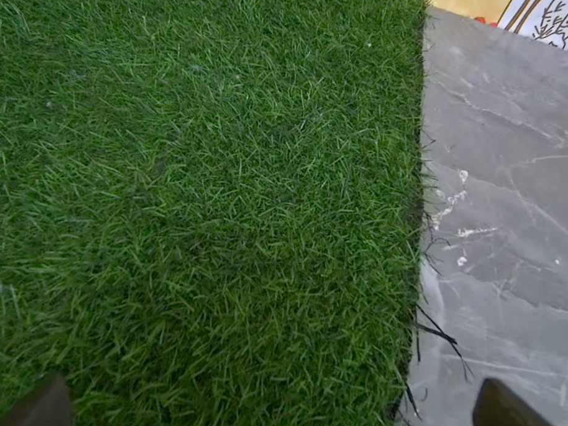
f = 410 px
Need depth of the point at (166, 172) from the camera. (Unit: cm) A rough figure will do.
22 centimeters
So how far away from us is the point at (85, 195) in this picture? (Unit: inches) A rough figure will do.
8 inches
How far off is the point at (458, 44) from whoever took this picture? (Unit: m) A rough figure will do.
0.40 meters
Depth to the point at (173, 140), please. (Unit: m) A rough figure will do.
0.24 meters
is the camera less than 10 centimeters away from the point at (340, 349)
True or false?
false
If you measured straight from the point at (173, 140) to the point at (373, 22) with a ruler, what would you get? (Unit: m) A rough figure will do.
0.23 meters
